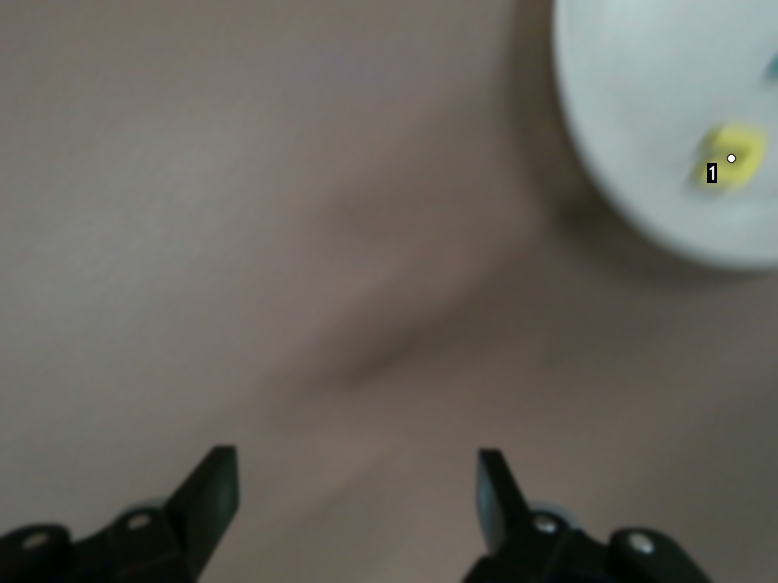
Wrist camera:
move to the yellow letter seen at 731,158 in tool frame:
Right: 16.1 centimetres, up: 11.4 centimetres and forward: 5.3 centimetres.
